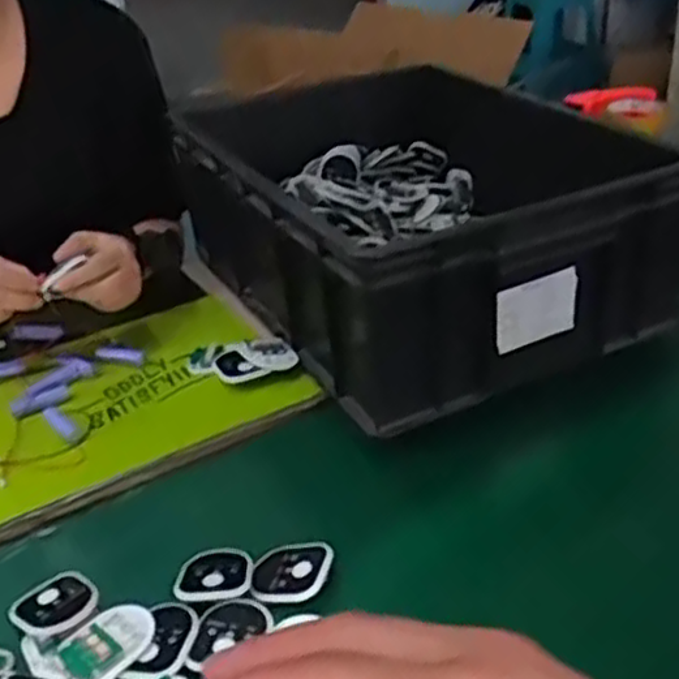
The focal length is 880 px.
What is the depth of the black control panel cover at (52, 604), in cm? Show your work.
Edges: (16, 628), (89, 580)
Real size: about 5.8 cm
Size in pixels = sqrt((89 - 16)^2 + (628 - 580)^2) = 87 px
Distance = focal length * real size / size in pixels = 880 * 5.8 / 87 = 58.7 cm
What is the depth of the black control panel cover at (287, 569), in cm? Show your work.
Edges: (252, 572), (330, 572)
Real size: about 5.2 cm
Size in pixels = 330 - 252 = 78 px
Distance = focal length * real size / size in pixels = 880 * 5.2 / 78 = 58.7 cm
